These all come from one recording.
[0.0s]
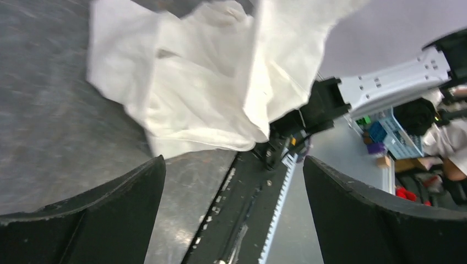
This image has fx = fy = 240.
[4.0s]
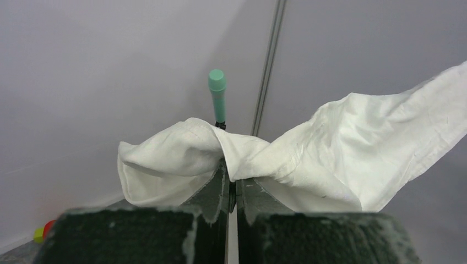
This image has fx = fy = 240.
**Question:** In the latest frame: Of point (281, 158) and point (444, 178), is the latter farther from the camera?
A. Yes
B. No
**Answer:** A

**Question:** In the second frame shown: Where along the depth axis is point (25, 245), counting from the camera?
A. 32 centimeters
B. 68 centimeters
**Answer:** B

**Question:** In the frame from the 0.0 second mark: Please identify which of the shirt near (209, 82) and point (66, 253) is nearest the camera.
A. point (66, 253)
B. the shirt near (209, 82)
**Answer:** A

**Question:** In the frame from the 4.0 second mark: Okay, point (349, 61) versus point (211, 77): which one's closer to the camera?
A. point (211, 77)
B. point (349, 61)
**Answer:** A

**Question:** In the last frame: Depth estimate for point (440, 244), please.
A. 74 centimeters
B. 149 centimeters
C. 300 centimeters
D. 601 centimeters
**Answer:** A

